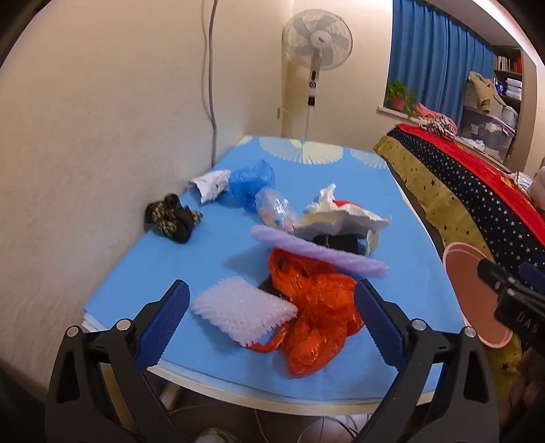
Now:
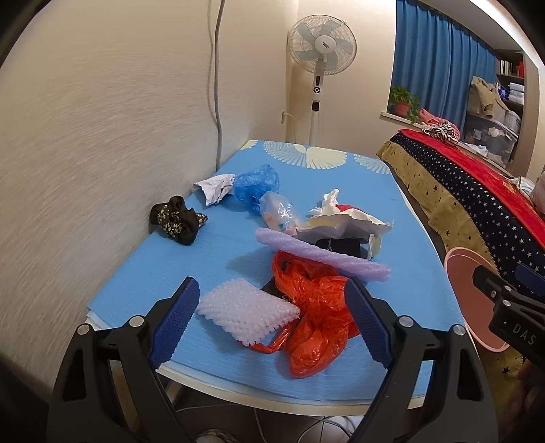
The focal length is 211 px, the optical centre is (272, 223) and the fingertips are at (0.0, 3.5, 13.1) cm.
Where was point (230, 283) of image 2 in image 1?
[225, 282]
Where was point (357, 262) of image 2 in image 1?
[354, 259]
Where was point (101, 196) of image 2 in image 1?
[96, 197]
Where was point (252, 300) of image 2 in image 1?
[248, 299]
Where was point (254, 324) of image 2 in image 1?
[251, 324]
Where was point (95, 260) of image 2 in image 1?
[90, 261]
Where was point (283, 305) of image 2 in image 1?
[280, 304]
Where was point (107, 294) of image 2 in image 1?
[102, 295]
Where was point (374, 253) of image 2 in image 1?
[372, 249]
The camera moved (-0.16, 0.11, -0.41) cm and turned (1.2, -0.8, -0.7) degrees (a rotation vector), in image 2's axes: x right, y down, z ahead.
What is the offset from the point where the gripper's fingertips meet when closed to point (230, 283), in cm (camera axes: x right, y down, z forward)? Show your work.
In image 1: (225, 282)
Lens distortion: small
With the camera's turn undone = (225, 282) rotated by (-1.2, 0.8, 0.7) degrees = (227, 286)
Disparity in x = 227 − 230 = -3 px, too small to triangulate
Estimated depth ≈ 21.5 cm
Right of the camera ≈ -4.5 cm
Down from the camera ≈ 6.4 cm
Offset = (right, down, depth) − fingertips = (-4.5, 6.4, 21.5) − (0.0, 3.5, 13.1) = (-4.5, 2.9, 8.4) cm
Between the fingers? no
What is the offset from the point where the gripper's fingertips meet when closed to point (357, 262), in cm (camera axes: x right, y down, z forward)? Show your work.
In image 1: (354, 259)
Lens distortion: small
With the camera's turn undone = (354, 259) rotated by (-1.2, 0.8, 0.7) degrees = (357, 265)
Disparity in y = 265 − 262 = 3 px, too small to triangulate
Estimated depth ≈ 19.0 cm
Right of the camera ≈ 8.2 cm
Down from the camera ≈ 3.8 cm
Offset = (right, down, depth) − fingertips = (8.2, 3.8, 19.0) − (0.0, 3.5, 13.1) = (8.2, 0.3, 5.9) cm
Between the fingers? no
